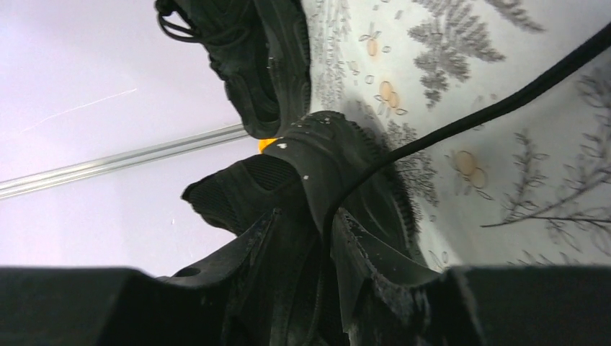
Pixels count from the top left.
Need the left-right offset of the black shoe located at (x=325, y=145) wrt the fingertips. Answer in inches. Return JSON. Positive means right.
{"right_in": 0.4}
how far do the fingers have to go forward to get to the black shoe located at (x=325, y=145)
Answer in inches. Return JSON.
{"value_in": 1.5}
